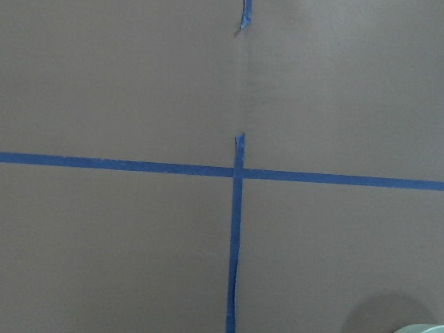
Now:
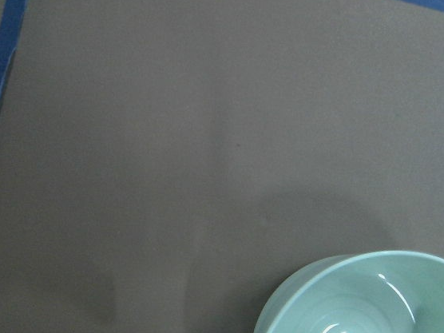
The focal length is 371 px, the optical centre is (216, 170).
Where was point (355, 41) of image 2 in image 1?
[394, 214]
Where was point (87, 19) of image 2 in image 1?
[269, 229]
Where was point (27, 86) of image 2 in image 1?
[247, 268]
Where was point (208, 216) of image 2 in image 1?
[341, 317]
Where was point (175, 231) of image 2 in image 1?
[327, 328]
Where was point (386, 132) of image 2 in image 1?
[416, 257]
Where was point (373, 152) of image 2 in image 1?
[412, 269]
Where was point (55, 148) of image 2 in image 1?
[265, 296]
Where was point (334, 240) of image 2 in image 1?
[402, 318]
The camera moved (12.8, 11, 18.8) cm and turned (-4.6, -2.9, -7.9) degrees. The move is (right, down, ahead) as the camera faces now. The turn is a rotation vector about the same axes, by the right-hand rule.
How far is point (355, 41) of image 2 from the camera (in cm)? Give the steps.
Match in image 1: (394, 214)
Lens distortion: small
Corrected for the turn = (394, 214) rotated by (4.6, 2.9, 7.9) degrees = (410, 211)
Disparity in y = 211 − 41 = 170 px
Pixels from centre = 211 − 170 = 41 px
Depth = (focal length × move down − pixels from centre × move ahead) / disparity = (371 × 11 − 41 × 18.8) / 170 = (4081 − 770.8) / 170 = 3310.2 / 170 = 19.5 cm
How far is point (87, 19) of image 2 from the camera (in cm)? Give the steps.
Match in image 1: (269, 229)
Lens distortion: small
Corrected for the turn = (269, 229) rotated by (4.6, 2.9, 7.9) degrees = (281, 207)
Disparity in x = 281 − 87 = 194 px
Pixels from centre = 281 − 216 = 65 px
Depth = (focal length × move right − pixels from centre × move ahead) / disparity = (371 × 12.8 − 65 × 18.8) / 194 = (4748.8 − 1222) / 194 = 3526.8 / 194 = 18.2 cm
